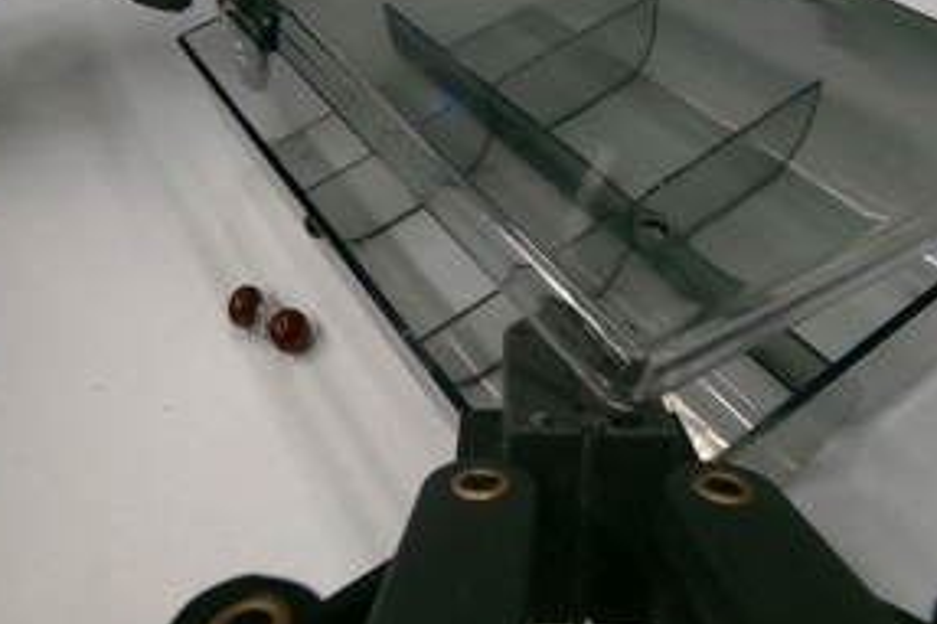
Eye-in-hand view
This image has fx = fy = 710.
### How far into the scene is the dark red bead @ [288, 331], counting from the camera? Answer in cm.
17.9 centimeters

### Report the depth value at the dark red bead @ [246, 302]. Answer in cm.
18.8 centimeters

